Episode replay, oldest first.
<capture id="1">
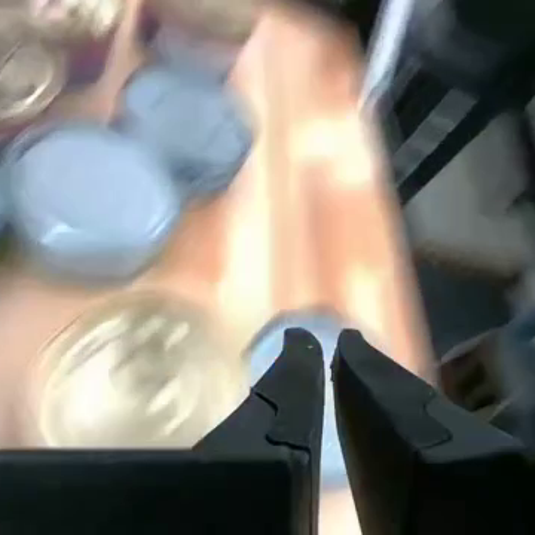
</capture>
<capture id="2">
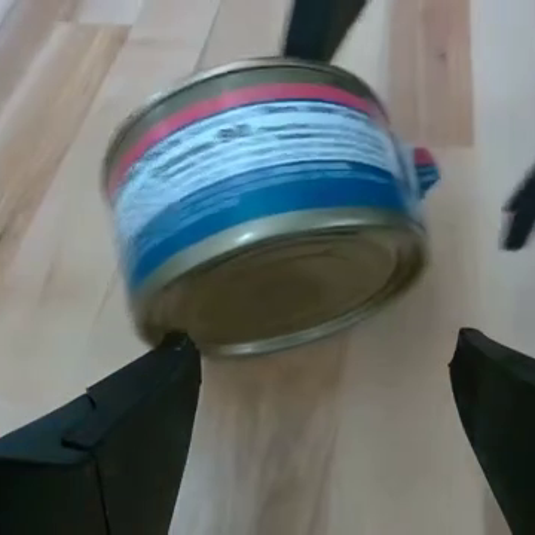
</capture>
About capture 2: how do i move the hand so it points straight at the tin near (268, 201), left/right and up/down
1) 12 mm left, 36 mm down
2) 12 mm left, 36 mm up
2) 12 mm left, 36 mm up
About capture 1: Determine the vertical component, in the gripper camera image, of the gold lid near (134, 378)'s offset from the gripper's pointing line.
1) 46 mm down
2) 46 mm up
1) 46 mm down
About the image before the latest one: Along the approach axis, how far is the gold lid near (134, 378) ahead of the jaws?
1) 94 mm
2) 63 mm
2) 63 mm
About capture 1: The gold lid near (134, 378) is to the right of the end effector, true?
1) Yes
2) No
2) No
